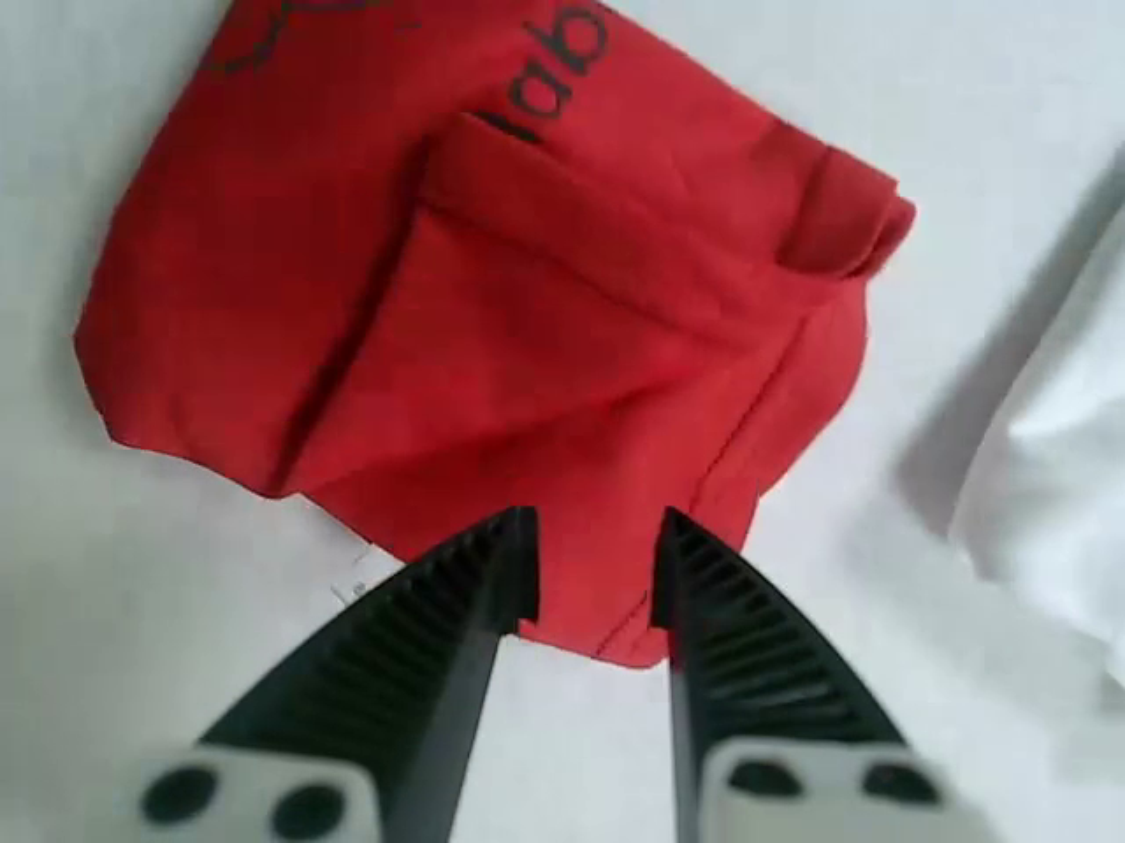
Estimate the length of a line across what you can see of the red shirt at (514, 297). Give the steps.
Physical size ~ 17.3 cm
Opposite edges: (162, 128), (812, 440)
Apparent size = sqrt((812 - 162)**2 + (440 - 128)**2) = 721 px
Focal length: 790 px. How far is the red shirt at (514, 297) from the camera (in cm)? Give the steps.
Distance from the camera = focal length * physical size / apparent size = 790 * 17.3 / 721 = 19.0 cm
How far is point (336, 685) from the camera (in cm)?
9.0
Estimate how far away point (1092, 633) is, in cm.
19.4
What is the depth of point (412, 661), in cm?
9.5
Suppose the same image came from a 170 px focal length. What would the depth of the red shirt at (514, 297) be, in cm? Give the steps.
Distance from the camera = focal length * physical size / apparent size = 170 * 17.3 / 721 = 4.1 cm
